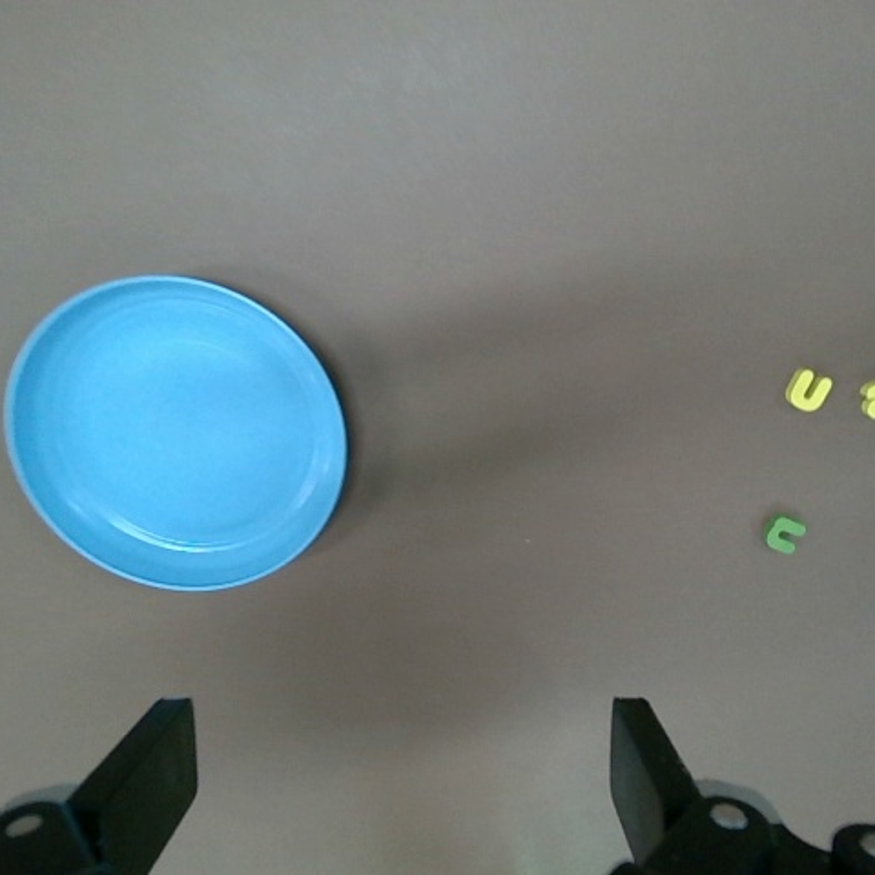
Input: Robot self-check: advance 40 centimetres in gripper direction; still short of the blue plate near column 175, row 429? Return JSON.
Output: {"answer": false}
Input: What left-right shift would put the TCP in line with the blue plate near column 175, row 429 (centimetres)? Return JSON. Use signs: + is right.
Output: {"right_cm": -16}
